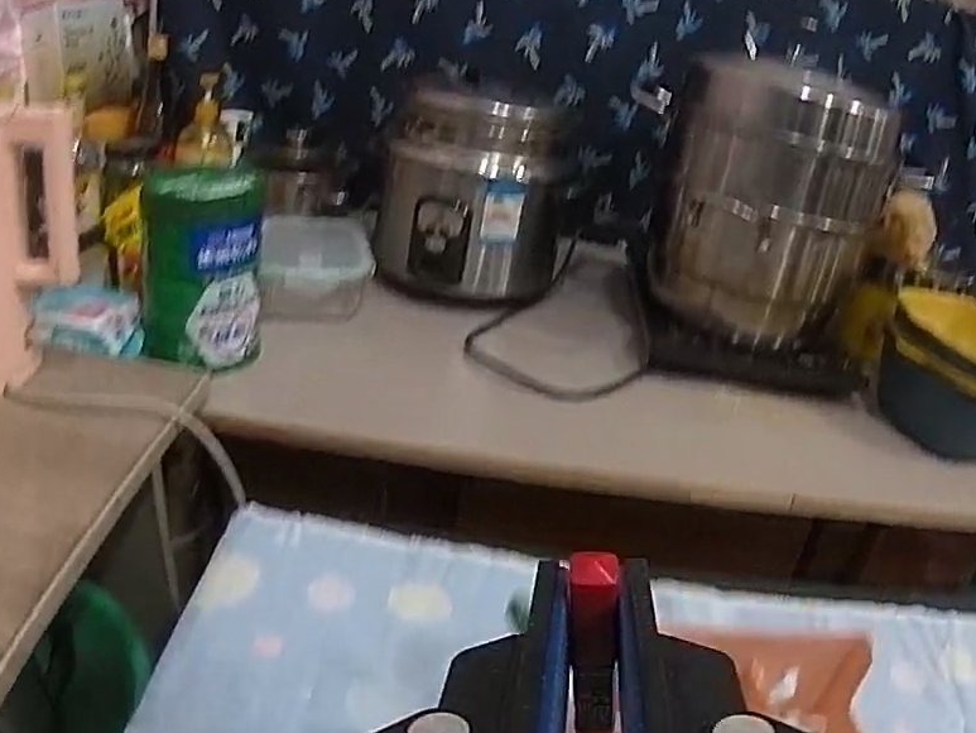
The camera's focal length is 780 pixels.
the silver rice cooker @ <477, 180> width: 22.1 cm
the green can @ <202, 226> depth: 62.4 cm
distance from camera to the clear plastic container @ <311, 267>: 81.8 cm
